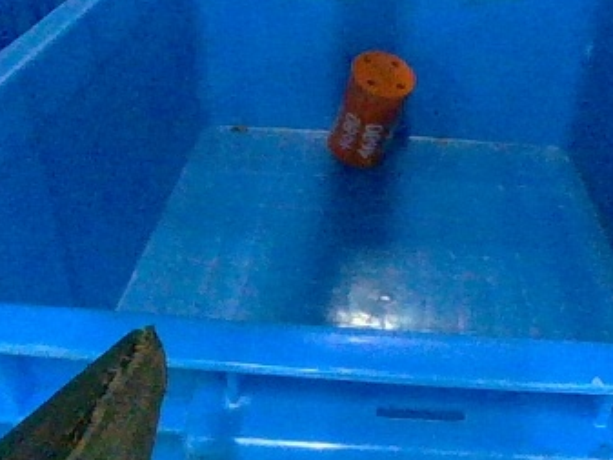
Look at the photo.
**Checking: how far is the surface at <562, 22> from my camera right now? Measure in centimeters. Leave out the unit.**
51.7

**Checking: how far is the container @ <415, 362> from my camera right now? Measure in centimeters. Leave out the unit.**
15.5

**Checking: how far is the surface at <344, 51> from my camera right now? Measure in centimeters. Leave out the unit.**
54.4

